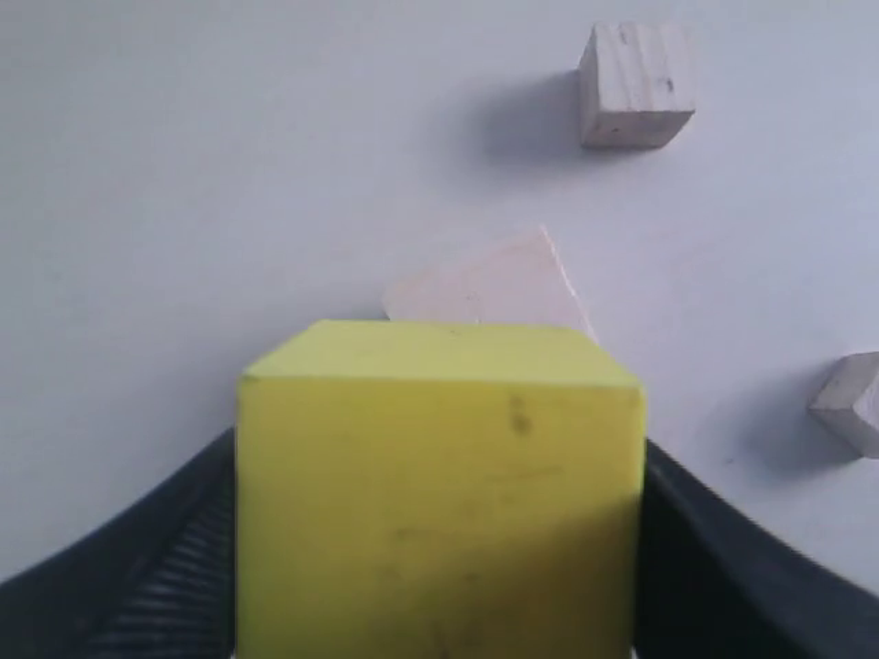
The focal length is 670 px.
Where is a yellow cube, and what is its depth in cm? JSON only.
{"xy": [441, 474], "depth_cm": 10.4}
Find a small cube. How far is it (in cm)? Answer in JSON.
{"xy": [636, 67], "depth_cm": 34.5}
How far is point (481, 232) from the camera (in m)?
0.381
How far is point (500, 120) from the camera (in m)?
0.392
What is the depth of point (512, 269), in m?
0.298
